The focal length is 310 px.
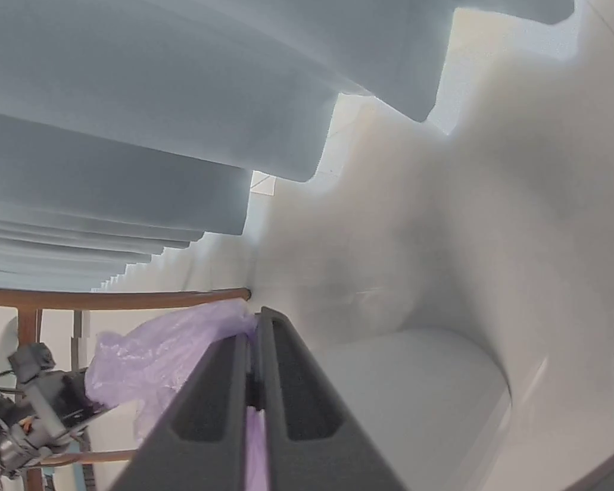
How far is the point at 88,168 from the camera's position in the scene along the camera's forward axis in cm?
36.4

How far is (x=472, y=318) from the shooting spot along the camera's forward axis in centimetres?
32.1

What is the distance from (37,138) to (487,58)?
58.7 centimetres

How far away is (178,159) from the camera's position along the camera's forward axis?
453 millimetres

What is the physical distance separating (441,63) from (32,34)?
0.407m

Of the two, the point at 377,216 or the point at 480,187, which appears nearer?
the point at 480,187

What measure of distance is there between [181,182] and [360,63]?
13.91 inches

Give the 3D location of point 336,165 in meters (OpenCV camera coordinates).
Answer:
(0.047, -0.119, 0.462)

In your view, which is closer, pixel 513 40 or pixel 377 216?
pixel 513 40

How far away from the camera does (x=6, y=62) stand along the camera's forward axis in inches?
6.08

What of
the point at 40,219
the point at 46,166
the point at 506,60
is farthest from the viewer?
the point at 40,219

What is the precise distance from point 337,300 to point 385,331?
0.090 metres

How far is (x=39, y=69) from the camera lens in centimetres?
17.6

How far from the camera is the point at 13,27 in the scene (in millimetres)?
143

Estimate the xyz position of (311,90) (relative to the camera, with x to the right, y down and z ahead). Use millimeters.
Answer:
(10, -197, 363)

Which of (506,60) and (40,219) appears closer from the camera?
(506,60)

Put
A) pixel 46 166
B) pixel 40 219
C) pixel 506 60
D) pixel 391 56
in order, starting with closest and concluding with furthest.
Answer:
pixel 391 56, pixel 506 60, pixel 46 166, pixel 40 219

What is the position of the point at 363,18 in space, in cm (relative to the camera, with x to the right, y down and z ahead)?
(5.0, -17.1, 19.8)

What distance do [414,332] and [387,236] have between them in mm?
121

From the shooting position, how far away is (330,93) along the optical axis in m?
0.384

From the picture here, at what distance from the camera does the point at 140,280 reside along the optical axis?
1.099 m

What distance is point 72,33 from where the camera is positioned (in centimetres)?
17.8
